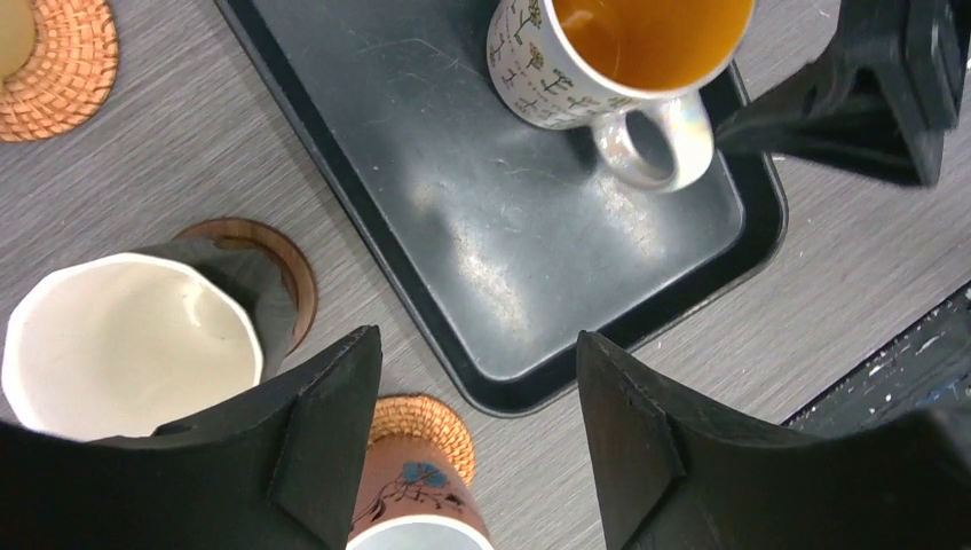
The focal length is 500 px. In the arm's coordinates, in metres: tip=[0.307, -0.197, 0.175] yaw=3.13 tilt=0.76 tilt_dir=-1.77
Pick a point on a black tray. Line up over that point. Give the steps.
Black tray: pixel (527, 254)
Going straight down, the gripper lands at: (435, 274)
Error right in the picture ~ 0.058 m
Error up in the picture ~ 0.011 m
Picture right, in the arm's axes = (cos(yaw), sin(yaw)) = (cos(3.13), sin(3.13)) = (-1.000, 0.012)
Picture up, in the arm's axes = (-sin(yaw), cos(yaw)) = (-0.012, -1.000)
Move = error right * picture right + error up * picture up = 0.058 * (-1.000, 0.012) + 0.011 * (-0.012, -1.000) = (-0.058, -0.010) m
Target = tip + move = (0.307, -0.197) + (-0.058, -0.010) = (0.249, -0.207) m
Distance to move = sqrt((-0.058)**2 + (-0.010)**2) = 0.059 m
Lined up already (within 0.02 m)? 0.059 >= 0.02, so no
